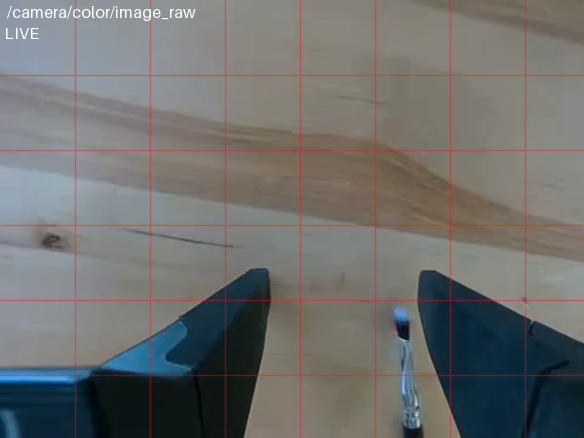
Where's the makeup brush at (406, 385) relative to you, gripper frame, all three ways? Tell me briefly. Approximately 1.8 cm right, 3.2 cm down and 0.0 cm back.
